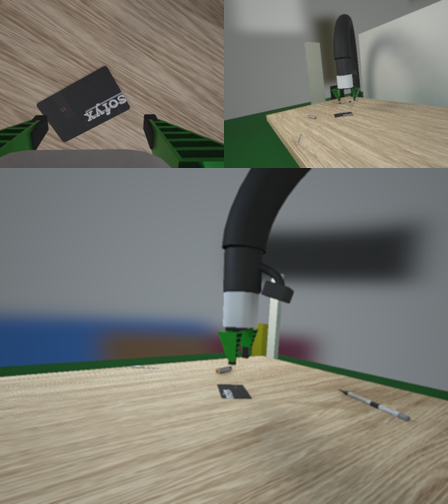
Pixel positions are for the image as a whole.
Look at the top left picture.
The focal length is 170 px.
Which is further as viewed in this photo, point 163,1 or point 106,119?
point 106,119

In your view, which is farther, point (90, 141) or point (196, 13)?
point (90, 141)

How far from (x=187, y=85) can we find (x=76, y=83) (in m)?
0.115

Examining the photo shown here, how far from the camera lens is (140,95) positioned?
0.594 ft

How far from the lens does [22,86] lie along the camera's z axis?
0.176 m

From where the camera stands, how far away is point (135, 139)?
0.641 ft

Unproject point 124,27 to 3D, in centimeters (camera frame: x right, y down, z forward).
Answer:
(1.2, -5.3, 16.2)

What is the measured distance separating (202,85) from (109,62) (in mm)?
100

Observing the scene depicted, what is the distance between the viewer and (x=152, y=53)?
0.169 meters

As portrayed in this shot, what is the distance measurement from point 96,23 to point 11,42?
0.083 meters

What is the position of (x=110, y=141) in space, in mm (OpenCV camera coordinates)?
(-2, 65, 195)

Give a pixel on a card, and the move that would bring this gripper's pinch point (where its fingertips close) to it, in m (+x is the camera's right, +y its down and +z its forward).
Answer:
[84, 104], offset (-0.018, -0.005, 0.062)

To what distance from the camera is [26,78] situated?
0.174 m

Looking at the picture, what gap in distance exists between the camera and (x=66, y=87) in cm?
17.7

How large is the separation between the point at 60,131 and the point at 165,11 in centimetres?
16.4

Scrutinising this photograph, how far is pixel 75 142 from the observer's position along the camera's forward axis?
0.195 metres

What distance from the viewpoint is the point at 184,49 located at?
6.64 inches
